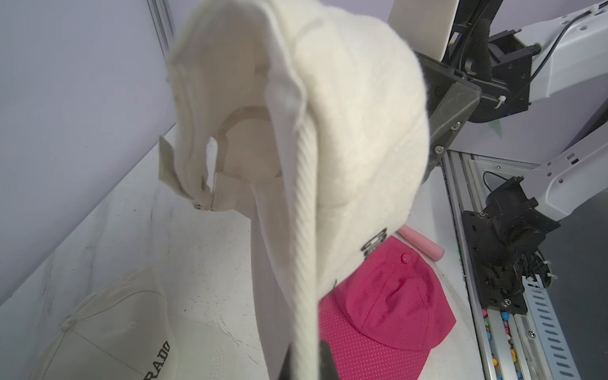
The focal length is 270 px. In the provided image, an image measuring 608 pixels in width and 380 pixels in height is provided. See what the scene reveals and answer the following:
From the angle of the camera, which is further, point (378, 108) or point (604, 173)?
point (604, 173)

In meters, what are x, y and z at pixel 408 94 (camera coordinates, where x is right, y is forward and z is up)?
(0.032, 0.082, 0.027)

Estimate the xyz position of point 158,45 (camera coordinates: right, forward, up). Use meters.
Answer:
(-0.349, 0.676, 0.324)

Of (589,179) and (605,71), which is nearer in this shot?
(605,71)

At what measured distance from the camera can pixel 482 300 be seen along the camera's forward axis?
1.408ft

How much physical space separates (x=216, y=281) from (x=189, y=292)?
4.3 centimetres

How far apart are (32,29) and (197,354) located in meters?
0.509

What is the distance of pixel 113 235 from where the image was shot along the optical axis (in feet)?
1.625

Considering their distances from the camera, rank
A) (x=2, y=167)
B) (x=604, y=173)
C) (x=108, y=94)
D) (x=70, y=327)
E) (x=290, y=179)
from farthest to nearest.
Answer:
(x=108, y=94) > (x=2, y=167) > (x=604, y=173) > (x=70, y=327) > (x=290, y=179)

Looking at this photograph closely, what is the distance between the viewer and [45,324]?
385 millimetres

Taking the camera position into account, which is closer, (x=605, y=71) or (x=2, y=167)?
(x=605, y=71)

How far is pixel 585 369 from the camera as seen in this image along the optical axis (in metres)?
0.366

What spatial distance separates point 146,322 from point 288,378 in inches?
12.32

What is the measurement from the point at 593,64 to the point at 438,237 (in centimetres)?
33.8

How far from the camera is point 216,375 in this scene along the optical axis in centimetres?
34.7

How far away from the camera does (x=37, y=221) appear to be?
0.463m

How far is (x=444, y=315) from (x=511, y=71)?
30.5 centimetres

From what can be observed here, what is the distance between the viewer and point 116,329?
0.943 ft

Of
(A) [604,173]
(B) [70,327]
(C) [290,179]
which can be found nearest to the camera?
(C) [290,179]

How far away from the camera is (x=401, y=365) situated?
0.350m

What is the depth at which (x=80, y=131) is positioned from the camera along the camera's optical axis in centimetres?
51.6

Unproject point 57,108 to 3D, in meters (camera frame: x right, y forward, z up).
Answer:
(-0.415, 0.470, 0.127)

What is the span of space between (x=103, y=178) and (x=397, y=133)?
0.670 metres
